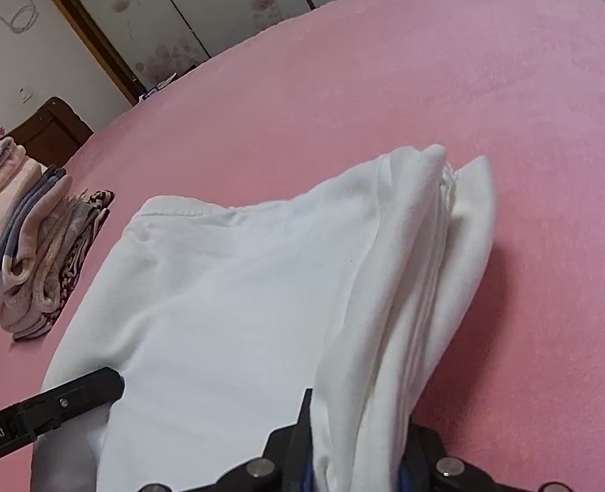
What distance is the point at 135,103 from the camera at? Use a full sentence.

The scene depth at the point at 135,103 is 2246 mm.

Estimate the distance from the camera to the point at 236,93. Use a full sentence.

Seen from the camera, the point at 236,93 lies at a depth of 622 mm.

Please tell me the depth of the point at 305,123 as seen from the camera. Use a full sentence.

The camera sees the point at 305,123 at a depth of 357 mm.

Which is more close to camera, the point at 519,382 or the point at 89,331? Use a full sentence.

For the point at 519,382 versus the point at 89,331, closer to the camera is the point at 519,382.

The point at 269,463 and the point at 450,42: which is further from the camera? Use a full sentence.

Comparing the point at 450,42 and the point at 269,463, the more distant object is the point at 450,42.

